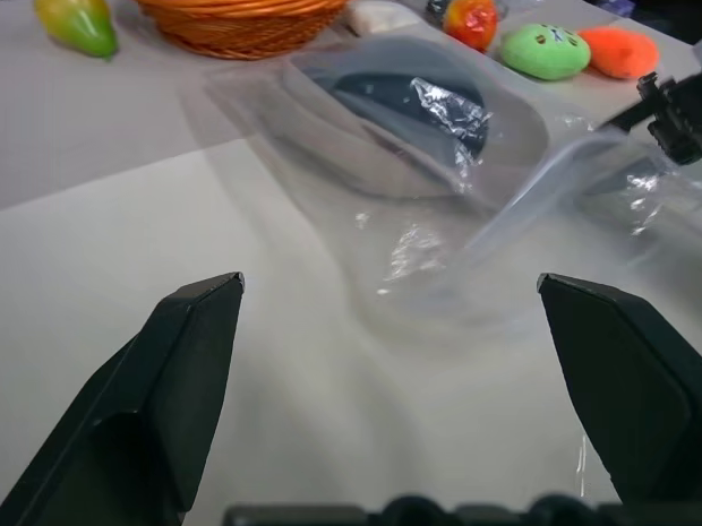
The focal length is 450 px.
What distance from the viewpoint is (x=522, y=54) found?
48.4 centimetres

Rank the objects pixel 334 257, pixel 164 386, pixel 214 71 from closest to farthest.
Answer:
pixel 164 386
pixel 334 257
pixel 214 71

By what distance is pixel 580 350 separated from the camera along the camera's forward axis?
3.39 inches

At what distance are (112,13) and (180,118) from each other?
21.4 cm

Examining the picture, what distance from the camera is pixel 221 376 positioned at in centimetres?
8.7

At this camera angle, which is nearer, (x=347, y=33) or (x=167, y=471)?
(x=167, y=471)

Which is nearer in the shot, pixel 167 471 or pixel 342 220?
pixel 167 471

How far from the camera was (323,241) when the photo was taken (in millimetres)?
285

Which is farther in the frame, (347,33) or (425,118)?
(347,33)

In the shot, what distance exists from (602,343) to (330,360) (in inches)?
6.83

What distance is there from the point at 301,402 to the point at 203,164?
19.6 cm

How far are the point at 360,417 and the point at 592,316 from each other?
159 millimetres

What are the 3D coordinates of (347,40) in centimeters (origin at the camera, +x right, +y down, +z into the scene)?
(-0.4, -25.2, 50.3)

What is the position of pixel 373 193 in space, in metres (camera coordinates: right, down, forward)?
(0.016, -0.049, 0.315)

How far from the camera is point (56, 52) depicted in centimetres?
41.6

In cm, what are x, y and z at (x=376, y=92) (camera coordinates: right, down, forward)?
(1.8, -12.1, 31.6)

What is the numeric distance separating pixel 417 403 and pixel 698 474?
6.93 inches

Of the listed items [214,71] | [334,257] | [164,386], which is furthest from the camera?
[214,71]

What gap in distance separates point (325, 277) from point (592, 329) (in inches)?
7.78

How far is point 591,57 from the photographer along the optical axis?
519 mm

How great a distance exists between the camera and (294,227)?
291 millimetres

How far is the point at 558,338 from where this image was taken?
96mm

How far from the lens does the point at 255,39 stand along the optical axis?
41.9 centimetres
